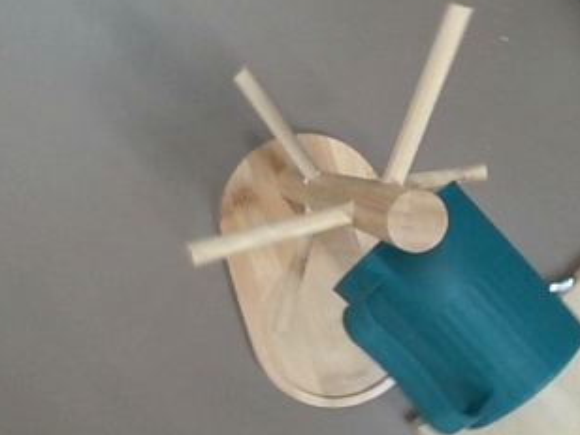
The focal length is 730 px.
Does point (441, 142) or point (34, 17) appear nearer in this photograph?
point (34, 17)

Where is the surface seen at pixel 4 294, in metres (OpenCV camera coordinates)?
(-0.214, 0.058, 0.535)

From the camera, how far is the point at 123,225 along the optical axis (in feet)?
1.79

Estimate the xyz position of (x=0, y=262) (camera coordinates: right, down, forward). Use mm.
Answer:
(-215, 34, 532)

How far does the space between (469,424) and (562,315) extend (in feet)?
0.23

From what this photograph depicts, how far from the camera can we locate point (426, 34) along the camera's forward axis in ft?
1.87

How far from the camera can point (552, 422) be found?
0.60 metres

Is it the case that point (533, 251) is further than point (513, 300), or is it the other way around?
point (533, 251)

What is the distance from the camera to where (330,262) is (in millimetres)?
565

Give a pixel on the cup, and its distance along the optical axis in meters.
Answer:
(460, 317), 0.325 meters

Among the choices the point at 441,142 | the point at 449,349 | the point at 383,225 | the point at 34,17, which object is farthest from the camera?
the point at 441,142

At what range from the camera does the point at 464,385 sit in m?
0.33

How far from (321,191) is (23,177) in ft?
0.82

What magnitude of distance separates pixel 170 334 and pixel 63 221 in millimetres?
118

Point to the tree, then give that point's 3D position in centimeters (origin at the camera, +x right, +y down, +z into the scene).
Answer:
(281, 260), at (-0.7, 3.4, 55.8)

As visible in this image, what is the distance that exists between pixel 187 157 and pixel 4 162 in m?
0.13

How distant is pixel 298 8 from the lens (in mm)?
551

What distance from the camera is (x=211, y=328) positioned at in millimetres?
564

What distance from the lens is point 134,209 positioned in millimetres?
545
